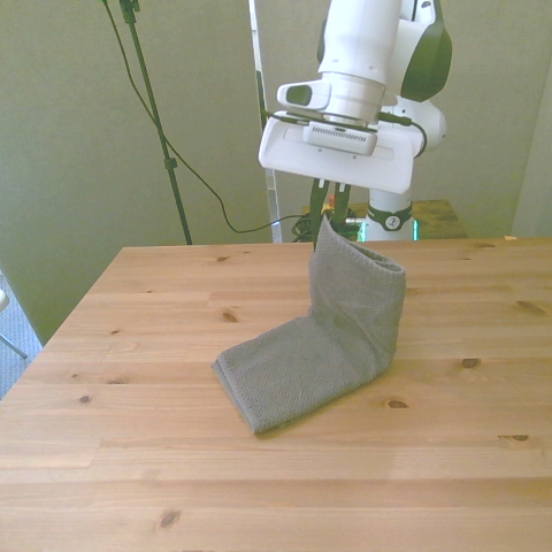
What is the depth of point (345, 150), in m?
0.575
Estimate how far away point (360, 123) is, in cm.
55.9
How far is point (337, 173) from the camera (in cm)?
58.1
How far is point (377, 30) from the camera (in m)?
0.514
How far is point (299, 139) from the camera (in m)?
0.575
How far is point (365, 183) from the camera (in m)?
0.583
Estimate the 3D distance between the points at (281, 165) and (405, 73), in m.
0.206
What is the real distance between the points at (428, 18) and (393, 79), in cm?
11.5
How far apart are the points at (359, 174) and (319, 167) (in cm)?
5.2
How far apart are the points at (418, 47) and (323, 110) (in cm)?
16.3
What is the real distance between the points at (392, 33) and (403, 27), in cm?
8.2
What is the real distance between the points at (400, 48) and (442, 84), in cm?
7.5
